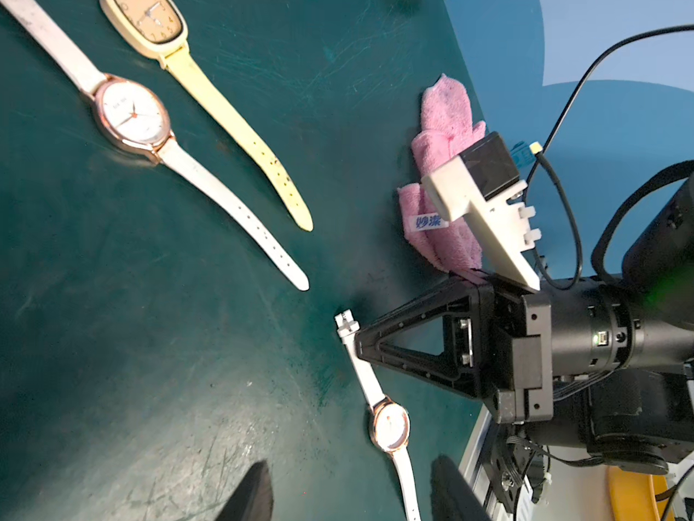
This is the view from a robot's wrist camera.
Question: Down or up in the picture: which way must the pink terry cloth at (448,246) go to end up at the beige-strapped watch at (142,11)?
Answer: Up.

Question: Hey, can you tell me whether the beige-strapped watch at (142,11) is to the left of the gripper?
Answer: Yes.

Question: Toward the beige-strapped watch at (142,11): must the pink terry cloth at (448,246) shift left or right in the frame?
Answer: Left.

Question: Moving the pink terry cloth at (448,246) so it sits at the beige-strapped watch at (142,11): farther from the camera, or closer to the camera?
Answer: Closer.

